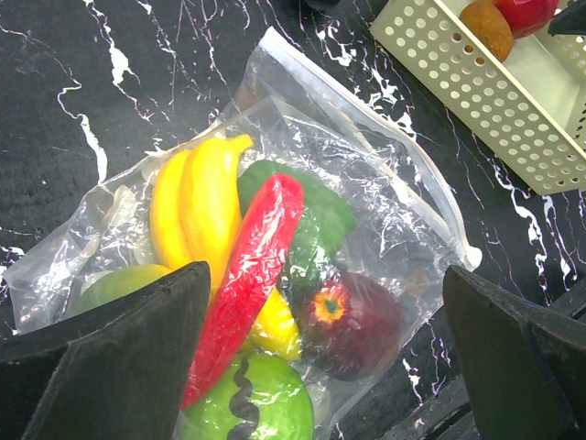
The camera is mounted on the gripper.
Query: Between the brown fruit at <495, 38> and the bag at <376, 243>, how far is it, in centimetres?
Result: roughly 26.5 centimetres
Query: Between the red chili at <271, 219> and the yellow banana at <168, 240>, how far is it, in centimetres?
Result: roughly 6.7 centimetres
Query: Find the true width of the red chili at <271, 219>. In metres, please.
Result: 0.026 metres wide.
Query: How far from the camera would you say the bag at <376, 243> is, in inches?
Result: 11.6 inches or so.
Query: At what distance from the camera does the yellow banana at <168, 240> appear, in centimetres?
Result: Around 23.9 centimetres.
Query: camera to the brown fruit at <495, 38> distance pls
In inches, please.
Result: The depth is 15.8 inches.
